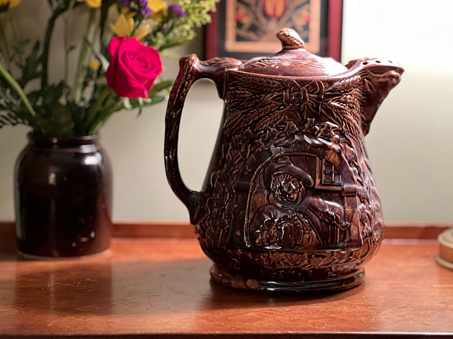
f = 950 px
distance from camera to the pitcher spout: 91.9 cm
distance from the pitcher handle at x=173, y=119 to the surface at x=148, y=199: 27.5 cm
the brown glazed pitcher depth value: 87.2 cm
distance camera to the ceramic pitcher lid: 90.1 cm
